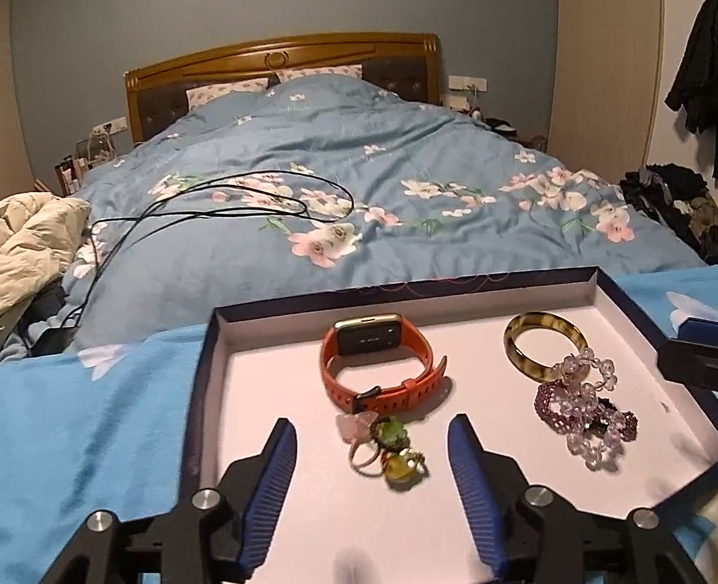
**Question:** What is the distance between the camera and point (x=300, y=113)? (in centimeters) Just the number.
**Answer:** 136.8

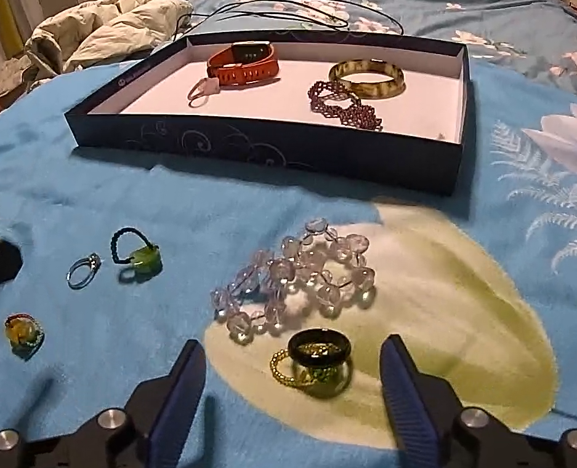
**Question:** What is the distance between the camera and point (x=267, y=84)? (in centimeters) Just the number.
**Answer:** 31.1

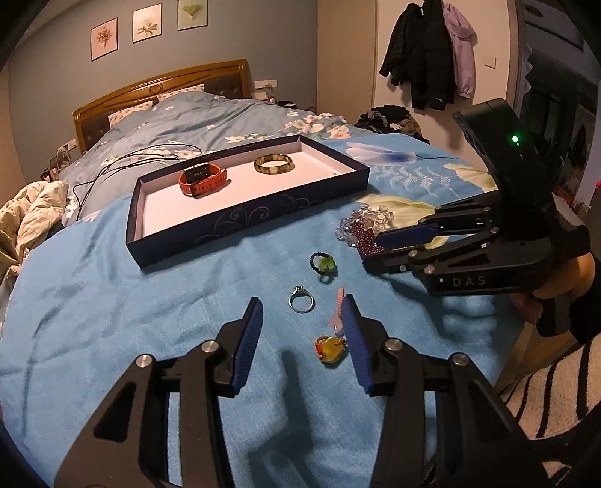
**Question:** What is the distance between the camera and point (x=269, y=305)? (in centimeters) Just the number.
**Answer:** 16.8

